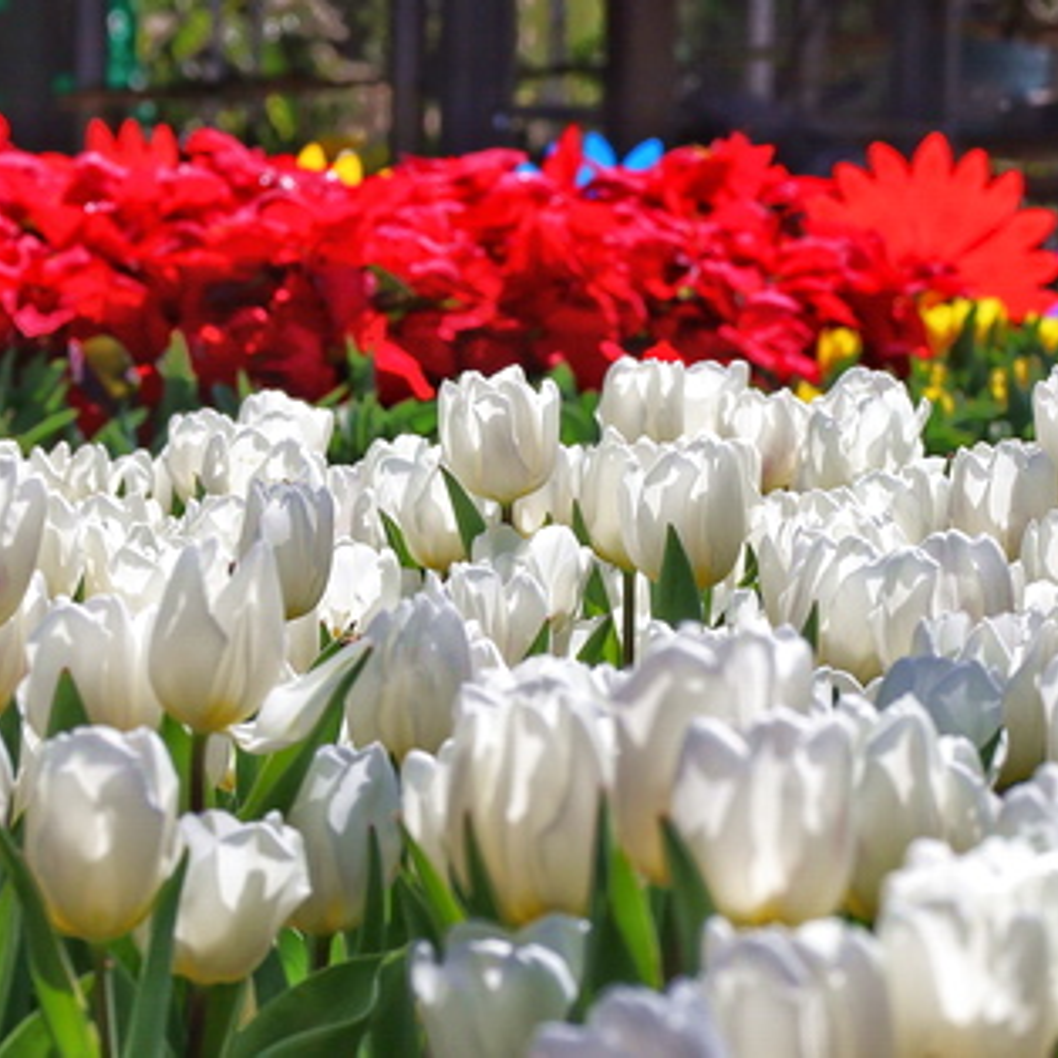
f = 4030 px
Operator: distance camera the orange flower located at <948, 224>
Robot: Close to 10.0 feet.
